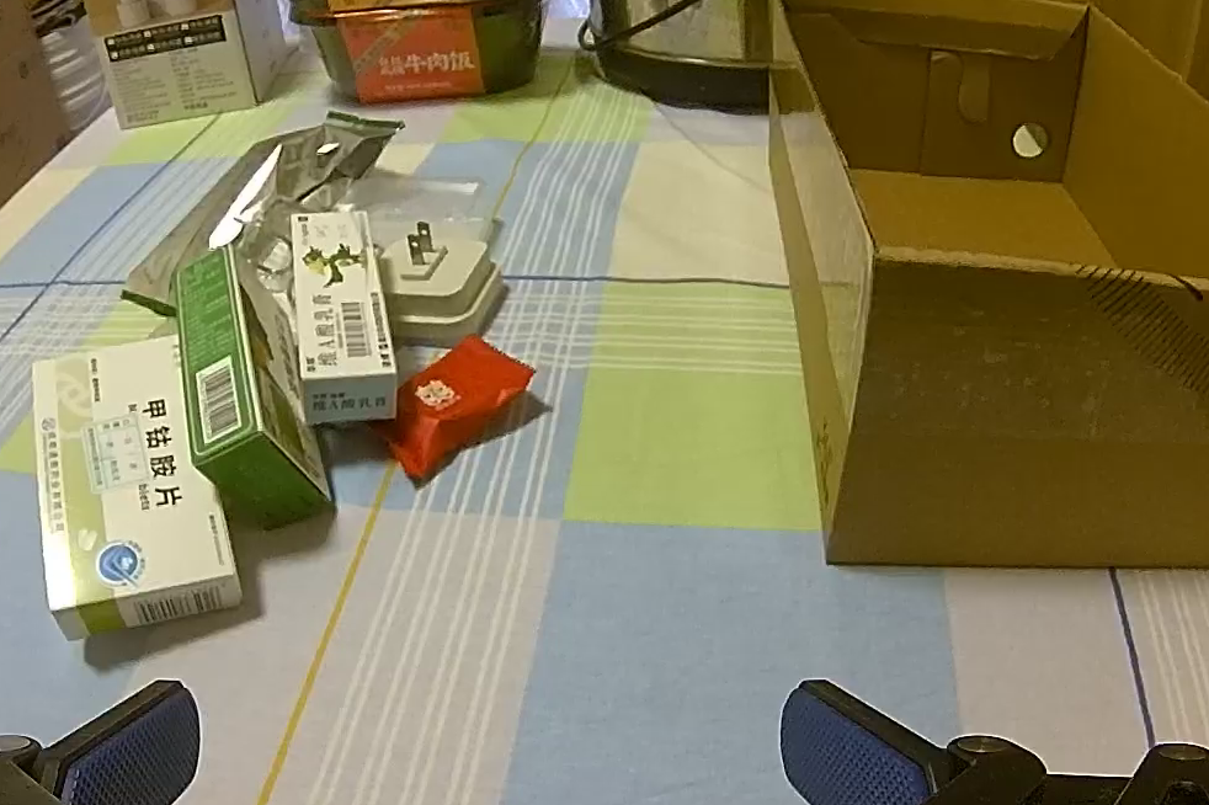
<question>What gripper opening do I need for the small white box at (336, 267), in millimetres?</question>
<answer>The small white box at (336, 267): about 40 millimetres.</answer>
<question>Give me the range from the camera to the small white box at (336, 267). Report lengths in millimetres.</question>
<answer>About 412 millimetres from the camera.</answer>
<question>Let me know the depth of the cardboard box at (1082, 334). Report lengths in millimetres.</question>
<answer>It's roughly 233 millimetres from the lens.</answer>
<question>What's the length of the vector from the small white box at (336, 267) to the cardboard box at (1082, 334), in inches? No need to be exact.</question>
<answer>The distance is about 12 inches.</answer>
